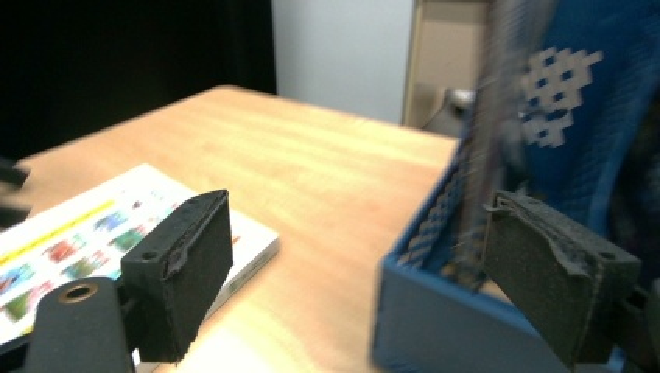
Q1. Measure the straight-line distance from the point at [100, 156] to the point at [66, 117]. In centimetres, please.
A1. Approximately 109.6 centimetres.

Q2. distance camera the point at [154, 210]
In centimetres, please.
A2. Approximately 30.5 centimetres.

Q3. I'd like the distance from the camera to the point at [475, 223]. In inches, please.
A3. Approximately 6.5 inches.

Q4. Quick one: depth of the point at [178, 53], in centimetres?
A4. Approximately 152.5 centimetres.

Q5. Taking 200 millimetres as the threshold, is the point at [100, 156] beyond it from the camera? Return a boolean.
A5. True

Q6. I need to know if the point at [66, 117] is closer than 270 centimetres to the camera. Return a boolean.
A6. True

